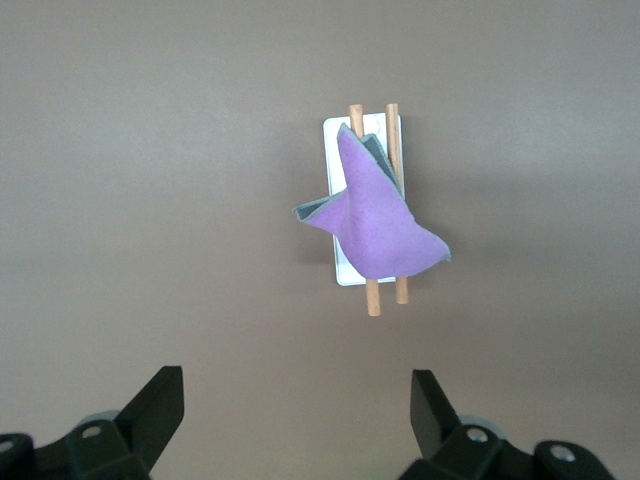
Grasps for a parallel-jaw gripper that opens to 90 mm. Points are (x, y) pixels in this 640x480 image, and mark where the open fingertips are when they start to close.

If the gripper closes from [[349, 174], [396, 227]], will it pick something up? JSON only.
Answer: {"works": false, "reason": "too_narrow"}

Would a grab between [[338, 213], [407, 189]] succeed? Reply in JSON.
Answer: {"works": true}

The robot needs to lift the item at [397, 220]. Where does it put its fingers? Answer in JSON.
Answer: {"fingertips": [[338, 224], [408, 193]]}

